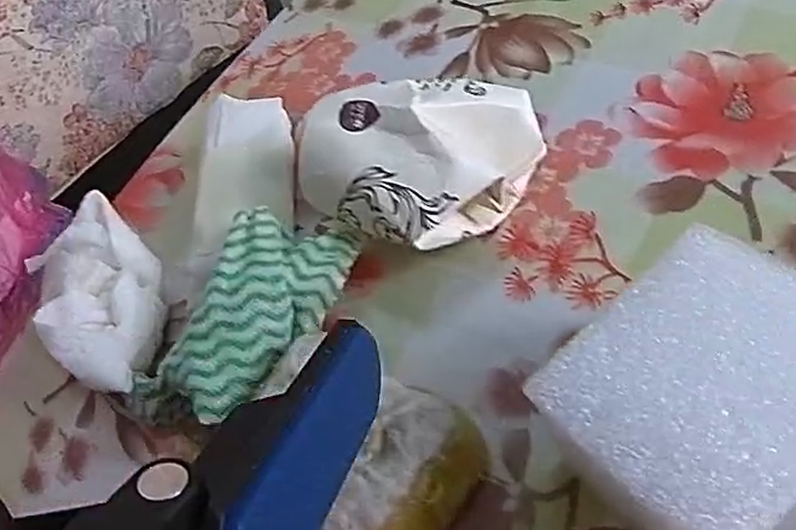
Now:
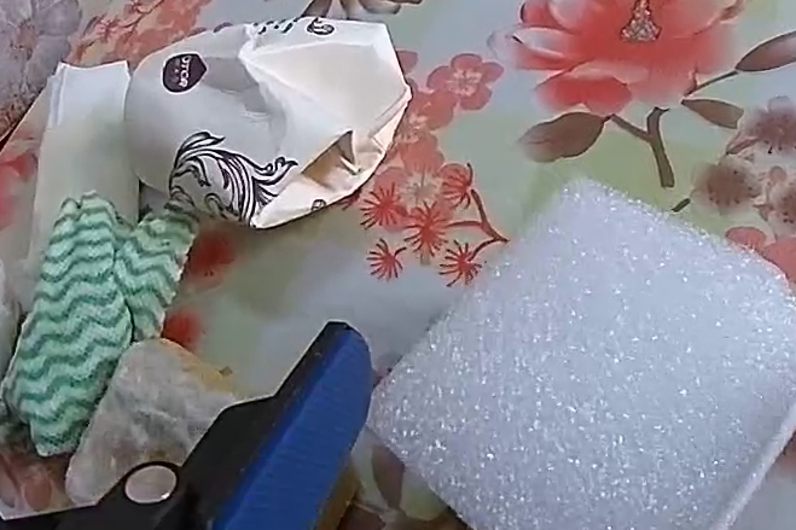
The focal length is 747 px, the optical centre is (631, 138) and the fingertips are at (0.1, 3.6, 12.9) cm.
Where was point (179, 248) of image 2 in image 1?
[343, 261]
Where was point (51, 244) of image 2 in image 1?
[225, 247]
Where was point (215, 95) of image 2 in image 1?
[387, 138]
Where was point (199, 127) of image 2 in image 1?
[373, 163]
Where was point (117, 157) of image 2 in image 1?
[279, 180]
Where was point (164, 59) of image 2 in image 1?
[340, 103]
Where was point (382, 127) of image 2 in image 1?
[520, 176]
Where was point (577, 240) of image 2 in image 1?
[697, 271]
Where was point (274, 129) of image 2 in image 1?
[440, 170]
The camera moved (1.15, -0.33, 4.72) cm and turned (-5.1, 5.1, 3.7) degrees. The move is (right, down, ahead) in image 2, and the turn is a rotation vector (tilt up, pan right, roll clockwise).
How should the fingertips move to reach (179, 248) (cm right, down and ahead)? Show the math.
In image 1: (343, 261)
Lens distortion: too large to triangulate
Depth by eye: about 17.4 cm
Right of the camera: about -12.3 cm
Down from the camera: about 3.0 cm
Offset = (right, down, depth) - fingertips = (-12.3, 3.0, 17.4) - (0.1, 3.6, 12.9) = (-12.4, -0.6, 4.5) cm
If I closed now, would that point be between the fingertips? no
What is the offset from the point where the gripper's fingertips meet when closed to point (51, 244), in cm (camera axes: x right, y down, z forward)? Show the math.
In image 1: (225, 247)
Lens distortion: too large to triangulate
Depth by eye: about 15.7 cm
Right of the camera: about -15.9 cm
Down from the camera: about 2.9 cm
Offset = (right, down, depth) - fingertips = (-15.9, 2.9, 15.7) - (0.1, 3.6, 12.9) = (-16.0, -0.7, 2.8) cm
If I closed now, would that point be between the fingertips? no
